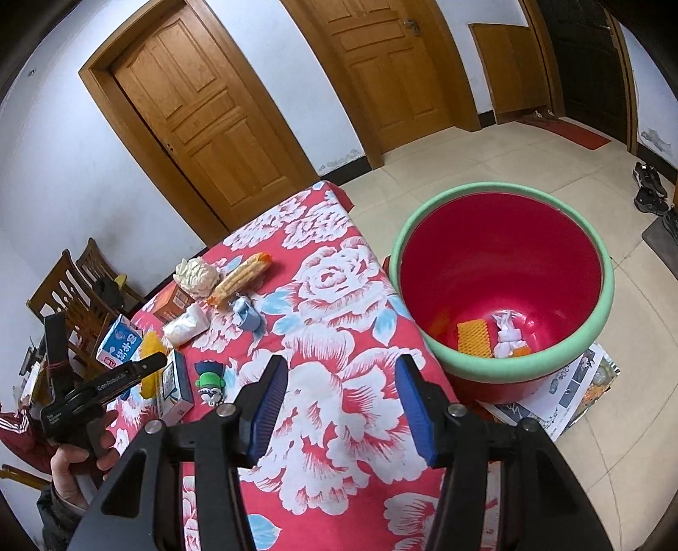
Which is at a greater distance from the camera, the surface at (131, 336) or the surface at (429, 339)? That would be the surface at (131, 336).
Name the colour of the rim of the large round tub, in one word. Green
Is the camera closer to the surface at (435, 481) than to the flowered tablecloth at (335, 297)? Yep.
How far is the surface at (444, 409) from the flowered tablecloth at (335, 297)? 0.166 m
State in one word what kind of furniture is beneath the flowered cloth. Table
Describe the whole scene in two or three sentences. A tabletop covered with a red cloth printed with large pale flowers holds a cluster of small items, including boxes and packets, with a dark two-fingered gripper in the foreground and a hand holding another device at the left. To the right is a big round tub with a red inside and a few things at its bottom, with printed paper on the floor under it. Behind are wooden doors, white walls, a tiled floor, wooden chairs and a pair of dark shoes.
